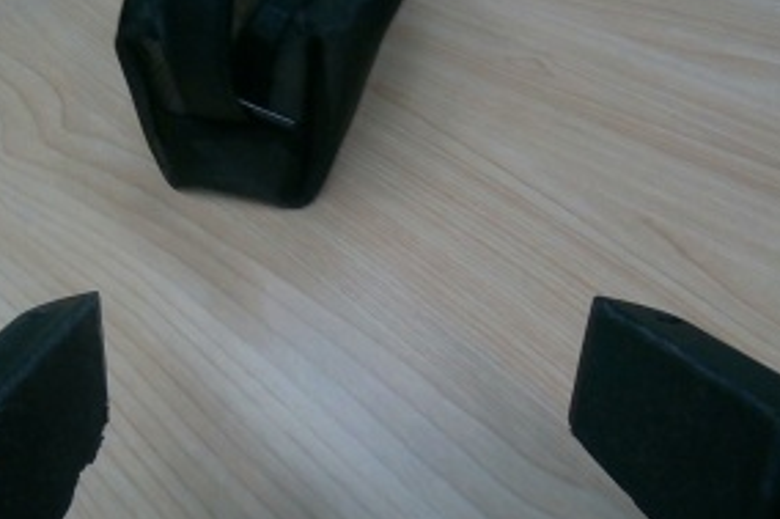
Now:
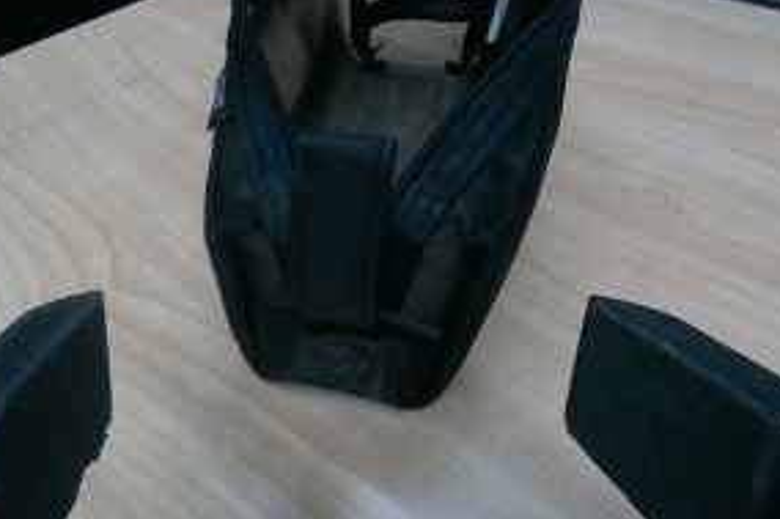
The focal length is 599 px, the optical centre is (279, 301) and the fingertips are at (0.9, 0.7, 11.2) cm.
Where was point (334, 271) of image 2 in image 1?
[203, 61]
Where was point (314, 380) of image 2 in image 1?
[212, 184]
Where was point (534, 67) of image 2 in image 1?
out of view
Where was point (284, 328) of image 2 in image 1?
[185, 134]
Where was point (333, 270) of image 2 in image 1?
[202, 60]
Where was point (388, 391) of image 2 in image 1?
[270, 190]
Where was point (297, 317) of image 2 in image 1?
[192, 119]
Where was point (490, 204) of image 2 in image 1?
[327, 11]
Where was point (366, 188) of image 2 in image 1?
out of view
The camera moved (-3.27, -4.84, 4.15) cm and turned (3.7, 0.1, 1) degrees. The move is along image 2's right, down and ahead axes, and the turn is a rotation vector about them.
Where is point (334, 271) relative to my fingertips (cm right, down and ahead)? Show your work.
Match in image 1: (203, 61)
Lens distortion: small
Corrected for the turn = (203, 61) rotated by (-3.7, -0.1, -1) degrees = (200, 106)
Shift in y = 106 − 271 = -165 px
Pixels from centre = 106 − 301 = -195 px
Depth = (focal length × move down − pixels from centre × move ahead) / shift = (599 × (-4.84) − (-195) × 4.15) / (-165) = (-2899.16 − (-809.25)) / (-165) = -2089.91 / (-165) = 12.7 cm
Right of the camera = (x − centre x) × depth / focal length = (334 − 279) × 12.7 / 599 = 1.2 cm
Down from the camera = (y − centre y) × depth / focal length = (271 − 301) × 12.7 / 599 = -0.6 cm
From the fingertips = (right, down, depth) − fingertips = (1.2, -0.6, 12.7) − (0.9, 0.7, 11.2) = (0.3, -1.3, 1.5) cm
Would the fingertips close on that exact spot? no
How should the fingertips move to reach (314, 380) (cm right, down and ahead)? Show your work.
Match in image 1: (212, 184)
Lens distortion: small
Corrected for the turn = (212, 184) rotated by (-3.7, -0.1, -1) degrees = (210, 225)
Shift in y = 225 − 380 = -155 px
Pixels from centre = 225 − 301 = -76 px
Depth = (focal length × move down − pixels from centre × move ahead) / shift = (599 × (-4.84) − (-76) × 4.15) / (-155) = (-2899.16 − (-315.4)) / (-155) = -2583.76 / (-155) = 16.7 cm
Right of the camera = (x − centre x) × depth / focal length = (314 − 279) × 16.7 / 599 = 1.0 cm
Down from the camera = (y − centre y) × depth / focal length = (380 − 301) × 16.7 / 599 = 2.2 cm
From the fingertips = (right, down, depth) − fingertips = (1.0, 2.2, 16.7) − (0.9, 0.7, 11.2) = (0.1, 1.5, 5.5) cm
Would the fingertips close on that exact spot? no
